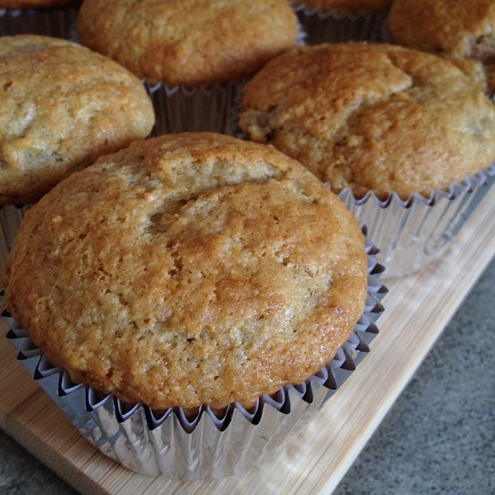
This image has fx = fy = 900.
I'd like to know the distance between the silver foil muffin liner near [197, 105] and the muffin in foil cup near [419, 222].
About 8 cm, straight-line.

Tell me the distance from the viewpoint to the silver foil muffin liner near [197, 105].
It's roughly 28 cm from the lens.

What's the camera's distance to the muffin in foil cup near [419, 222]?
About 25 cm from the camera.

